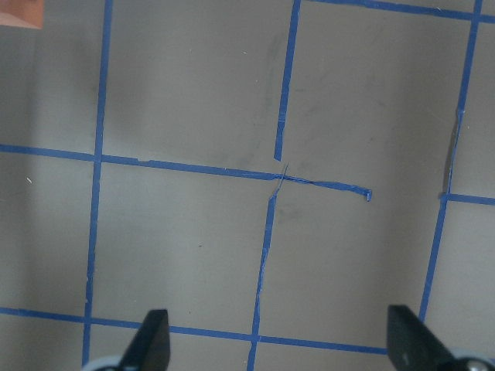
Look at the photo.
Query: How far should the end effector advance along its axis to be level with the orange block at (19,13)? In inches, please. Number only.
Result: 9.2
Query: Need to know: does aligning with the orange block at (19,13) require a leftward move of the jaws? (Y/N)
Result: Y
